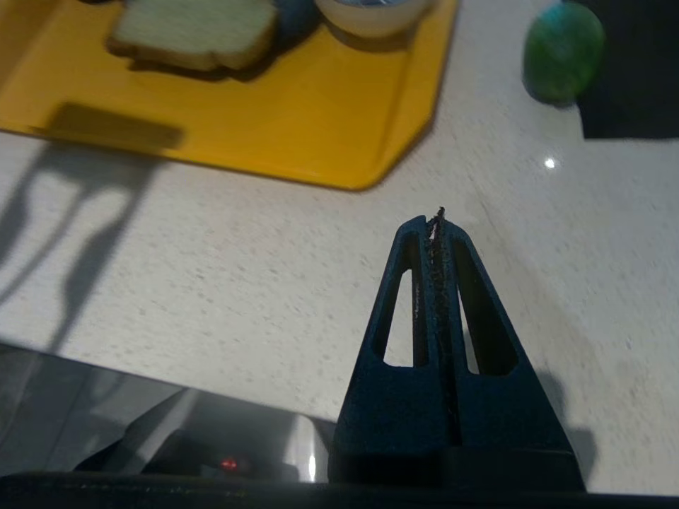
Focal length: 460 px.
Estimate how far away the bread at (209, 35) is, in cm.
39.5
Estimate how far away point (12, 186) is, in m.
0.38
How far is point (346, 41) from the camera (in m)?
0.42
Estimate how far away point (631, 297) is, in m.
0.33
